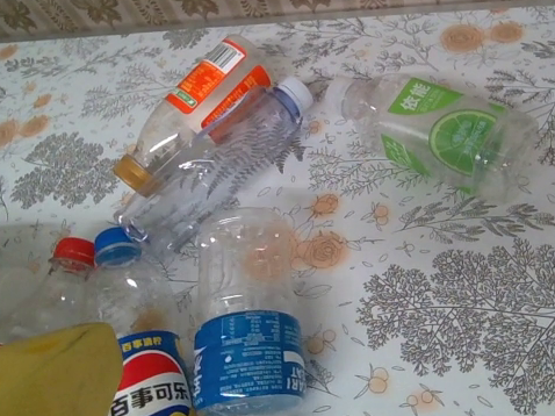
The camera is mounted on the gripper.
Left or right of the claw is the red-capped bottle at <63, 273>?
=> Left
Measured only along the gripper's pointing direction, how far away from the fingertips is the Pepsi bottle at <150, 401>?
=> 10.2 centimeters
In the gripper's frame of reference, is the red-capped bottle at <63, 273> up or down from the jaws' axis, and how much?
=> 14.3 centimeters down
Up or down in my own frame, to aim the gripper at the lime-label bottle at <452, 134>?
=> Down
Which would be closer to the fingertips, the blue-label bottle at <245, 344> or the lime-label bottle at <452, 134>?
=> The blue-label bottle
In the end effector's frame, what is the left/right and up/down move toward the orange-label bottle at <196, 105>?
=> 11.6 centimeters to the left; 3.9 centimeters down
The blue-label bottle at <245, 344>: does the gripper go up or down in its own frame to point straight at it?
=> Down
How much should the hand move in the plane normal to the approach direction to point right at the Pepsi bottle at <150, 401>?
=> 10.5 centimeters to the left; 15.0 centimeters down
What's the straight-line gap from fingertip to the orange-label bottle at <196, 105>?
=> 31.5 centimeters
